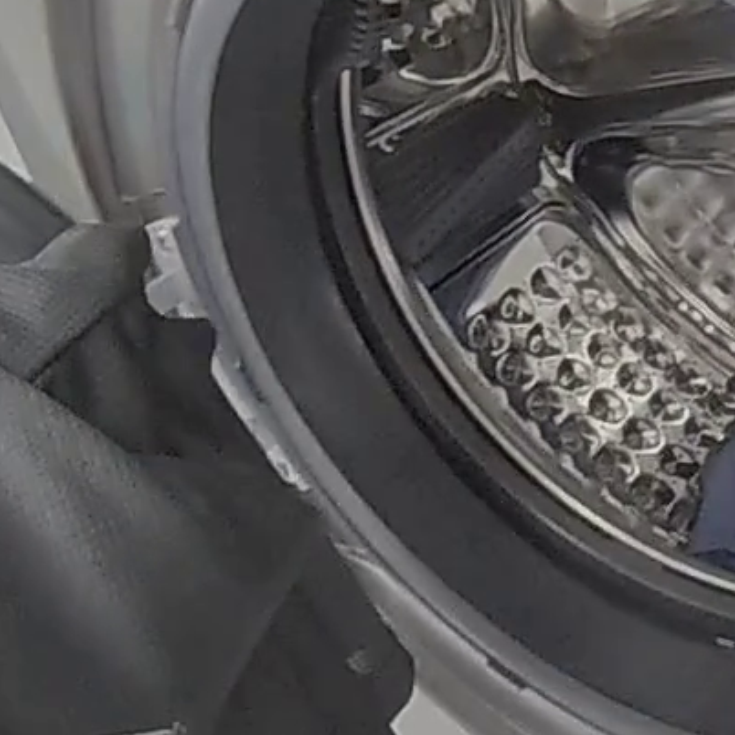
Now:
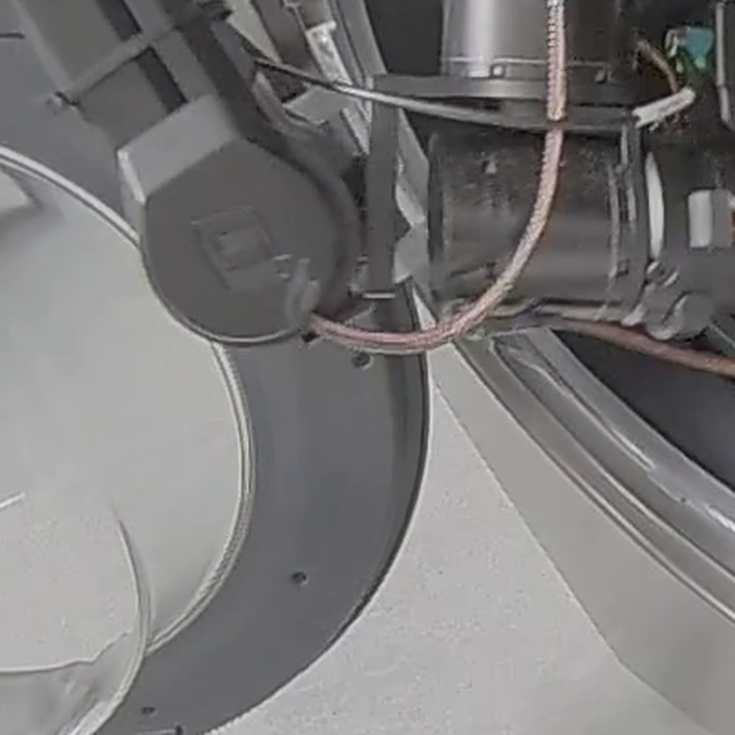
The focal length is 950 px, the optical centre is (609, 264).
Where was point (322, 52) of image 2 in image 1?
[162, 245]
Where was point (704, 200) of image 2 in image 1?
moved
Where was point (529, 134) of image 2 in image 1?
moved
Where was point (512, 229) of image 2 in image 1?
moved
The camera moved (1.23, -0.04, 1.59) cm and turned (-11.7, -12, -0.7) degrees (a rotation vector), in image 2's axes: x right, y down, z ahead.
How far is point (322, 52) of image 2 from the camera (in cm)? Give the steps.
Match in image 1: (162, 245)
Lens distortion: too large to triangulate
Depth by eye ≈ 37.8 cm
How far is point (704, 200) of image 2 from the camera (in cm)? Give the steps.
Match in image 1: it moved, so can't triangulate
Depth by eye ≈ 26.0 cm
